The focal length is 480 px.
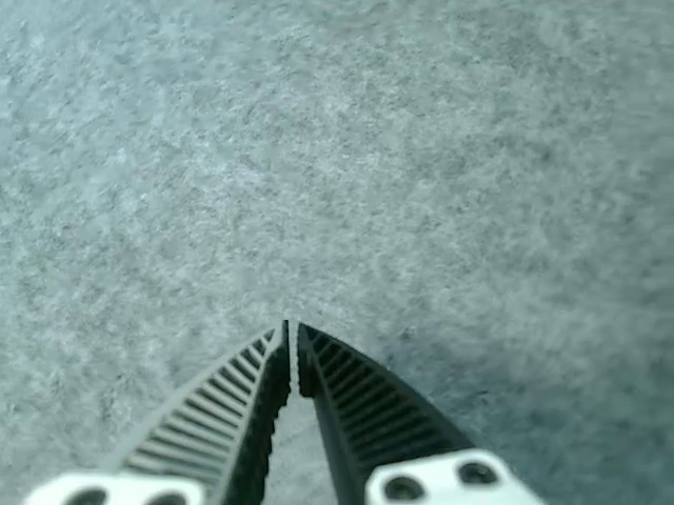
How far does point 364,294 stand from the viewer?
0.156 m

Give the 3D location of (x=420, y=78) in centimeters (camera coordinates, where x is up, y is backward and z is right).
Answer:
(6.1, -16.9, 3.3)

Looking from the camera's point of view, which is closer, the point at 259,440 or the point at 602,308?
the point at 259,440

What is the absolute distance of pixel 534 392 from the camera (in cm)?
14.5

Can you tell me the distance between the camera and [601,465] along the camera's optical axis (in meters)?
0.138

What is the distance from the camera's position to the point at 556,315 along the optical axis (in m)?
0.147

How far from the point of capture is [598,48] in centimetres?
16.1

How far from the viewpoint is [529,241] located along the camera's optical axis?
0.499 feet

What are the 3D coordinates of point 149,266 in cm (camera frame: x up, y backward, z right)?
(-0.6, -16.9, -6.3)

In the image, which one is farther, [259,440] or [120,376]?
[120,376]

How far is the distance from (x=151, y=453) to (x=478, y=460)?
5.5cm

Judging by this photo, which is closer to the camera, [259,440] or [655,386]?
[259,440]

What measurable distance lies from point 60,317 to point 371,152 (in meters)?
0.124

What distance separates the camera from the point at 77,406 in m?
0.162

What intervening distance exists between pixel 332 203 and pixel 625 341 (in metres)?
0.100

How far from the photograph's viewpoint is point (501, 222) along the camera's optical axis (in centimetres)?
15.4

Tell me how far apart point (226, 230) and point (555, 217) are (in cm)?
10.9

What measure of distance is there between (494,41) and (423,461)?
145mm

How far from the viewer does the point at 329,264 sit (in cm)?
16.0

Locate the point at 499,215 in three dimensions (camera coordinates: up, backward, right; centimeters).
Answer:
(1.2, -15.5, 5.6)

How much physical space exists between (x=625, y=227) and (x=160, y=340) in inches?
6.08
